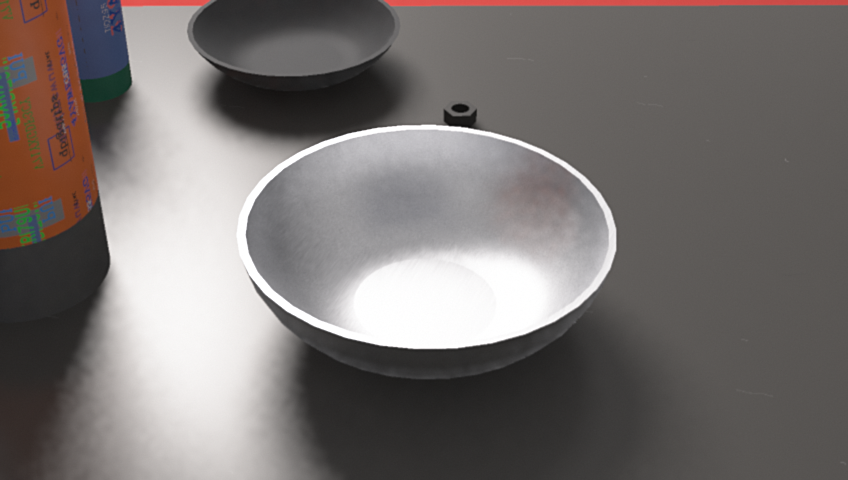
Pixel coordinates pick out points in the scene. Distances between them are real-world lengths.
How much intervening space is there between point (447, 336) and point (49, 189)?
178 mm

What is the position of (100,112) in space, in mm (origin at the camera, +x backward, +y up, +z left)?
(-676, 71, 180)

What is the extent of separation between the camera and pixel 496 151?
57.2 cm

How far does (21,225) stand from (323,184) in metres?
0.137

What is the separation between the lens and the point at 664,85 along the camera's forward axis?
2.327 feet

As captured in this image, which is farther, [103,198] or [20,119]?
[103,198]

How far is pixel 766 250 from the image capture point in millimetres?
581

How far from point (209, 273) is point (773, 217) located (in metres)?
0.278

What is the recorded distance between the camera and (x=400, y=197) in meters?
0.580

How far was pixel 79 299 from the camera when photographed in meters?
0.541

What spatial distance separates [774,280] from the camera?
1.844ft

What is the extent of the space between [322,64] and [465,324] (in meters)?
0.247

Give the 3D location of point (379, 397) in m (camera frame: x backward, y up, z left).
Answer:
(-0.496, -0.064, 0.018)

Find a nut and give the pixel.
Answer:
(460, 114)

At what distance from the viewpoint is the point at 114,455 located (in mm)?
468

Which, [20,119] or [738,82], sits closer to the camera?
[20,119]

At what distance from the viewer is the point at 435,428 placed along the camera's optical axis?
1.582 feet

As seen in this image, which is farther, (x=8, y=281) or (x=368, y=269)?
(x=368, y=269)
